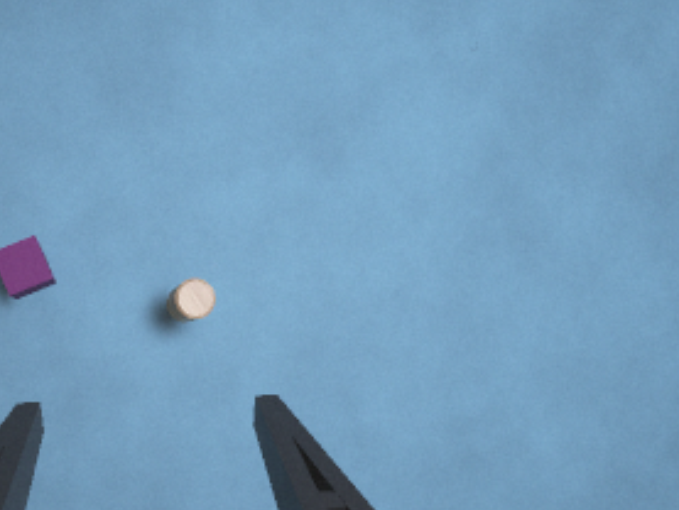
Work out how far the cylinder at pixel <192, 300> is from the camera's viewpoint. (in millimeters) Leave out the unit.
233
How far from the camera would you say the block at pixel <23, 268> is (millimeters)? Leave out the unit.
216
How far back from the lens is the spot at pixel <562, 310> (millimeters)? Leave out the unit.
348
